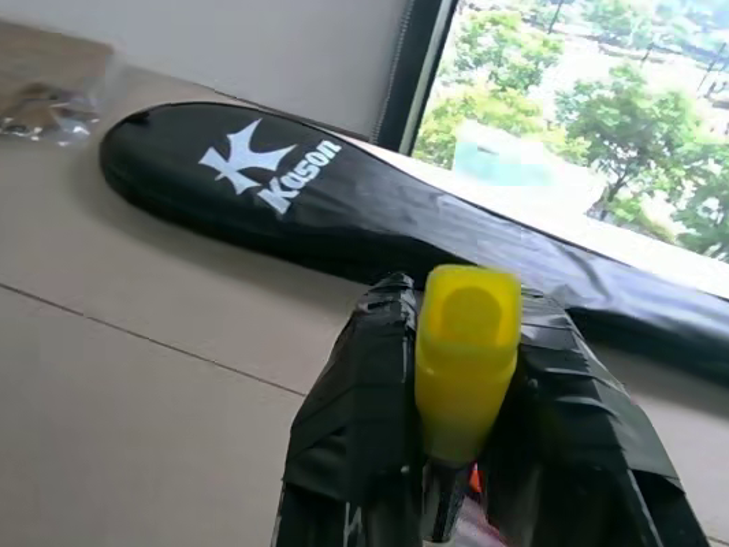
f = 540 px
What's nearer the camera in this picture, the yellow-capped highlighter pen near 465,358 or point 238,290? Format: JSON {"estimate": "yellow-capped highlighter pen near 465,358"}
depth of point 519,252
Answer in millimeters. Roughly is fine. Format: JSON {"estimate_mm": 428}
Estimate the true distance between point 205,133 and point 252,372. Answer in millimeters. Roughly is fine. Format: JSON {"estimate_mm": 251}
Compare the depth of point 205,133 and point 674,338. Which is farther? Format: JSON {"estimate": "point 205,133"}
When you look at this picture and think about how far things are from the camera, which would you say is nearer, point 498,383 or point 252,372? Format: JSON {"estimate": "point 498,383"}
